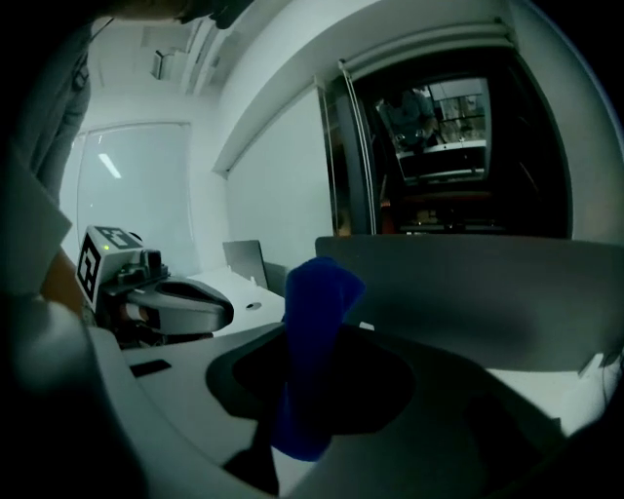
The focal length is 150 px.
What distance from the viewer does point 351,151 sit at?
51.9 cm

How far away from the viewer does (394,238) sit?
0.22m

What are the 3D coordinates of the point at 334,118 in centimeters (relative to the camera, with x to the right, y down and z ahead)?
(9.3, -57.2, 51.0)

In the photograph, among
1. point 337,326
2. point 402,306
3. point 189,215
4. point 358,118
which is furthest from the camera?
point 189,215

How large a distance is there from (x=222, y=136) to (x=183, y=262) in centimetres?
118.6

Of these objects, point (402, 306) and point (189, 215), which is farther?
point (189, 215)

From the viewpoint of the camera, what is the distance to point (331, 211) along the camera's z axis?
547mm

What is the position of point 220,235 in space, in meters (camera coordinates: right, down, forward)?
(-0.965, -0.148, 1.377)

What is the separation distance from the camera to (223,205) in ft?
4.52

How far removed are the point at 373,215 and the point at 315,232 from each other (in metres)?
0.25

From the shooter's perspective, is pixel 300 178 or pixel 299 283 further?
pixel 300 178

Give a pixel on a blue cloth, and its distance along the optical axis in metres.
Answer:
(314,321), 0.080 metres

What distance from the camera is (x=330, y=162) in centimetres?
52.5

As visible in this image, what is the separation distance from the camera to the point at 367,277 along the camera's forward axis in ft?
0.90

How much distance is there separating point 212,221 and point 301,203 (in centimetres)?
118.1

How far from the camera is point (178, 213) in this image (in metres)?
1.08

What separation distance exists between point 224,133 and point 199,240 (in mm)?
1002

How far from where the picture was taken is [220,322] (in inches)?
4.51
